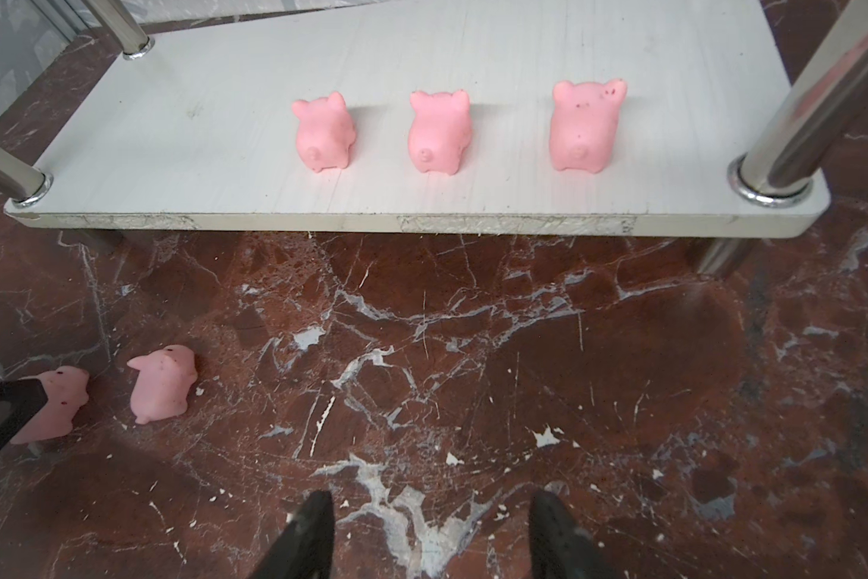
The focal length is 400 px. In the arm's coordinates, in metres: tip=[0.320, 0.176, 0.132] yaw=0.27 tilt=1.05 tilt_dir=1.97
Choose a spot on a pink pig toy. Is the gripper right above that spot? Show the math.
Pink pig toy: at (585, 116)
Where the gripper would land: (477, 531)
Error right in the image ≈ 0.073 m
Error up in the image ≈ 0.150 m
Image right, in the arm's axes = (cos(yaw), sin(yaw)) = (cos(0.27), sin(0.27)) = (0.964, 0.267)
Image up, in the arm's axes = (-sin(yaw), cos(yaw)) = (-0.267, 0.964)
Move = error right × image right + error up × image up = 0.073 × (0.964, 0.267) + 0.150 × (-0.267, 0.964) = (0.030, 0.164) m
Target = tip + move = (0.320, 0.176) + (0.030, 0.164) = (0.350, 0.340) m
Distance to move = √(0.030² + 0.164²) = 0.167 m
Lined up (within 0.02 m)? 0.167 ≥ 0.02, so no
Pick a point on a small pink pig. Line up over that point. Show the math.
Small pink pig: at (442, 124)
Where the gripper would land: (477, 531)
Error right in the image ≈ 0.007 m (as if seen from straight overhead; perspective puts the point's pixel left of the landing spot)
Error up in the image ≈ 0.163 m
Image right, in the arm's axes = (cos(yaw), sin(yaw)) = (cos(0.27), sin(0.27)) = (0.964, 0.267)
Image up, in the arm's axes = (-sin(yaw), cos(yaw)) = (-0.267, 0.964)
Move = error right × image right + error up × image up = 0.007 × (0.964, 0.267) + 0.163 × (-0.267, 0.964) = (-0.037, 0.159) m
Target = tip + move = (0.320, 0.176) + (-0.037, 0.159) = (0.283, 0.335) m
Distance to move = √((-0.037)² + 0.159²) = 0.163 m
Lined up before moving (within 0.02 m)? 0.163 ≥ 0.02, so no
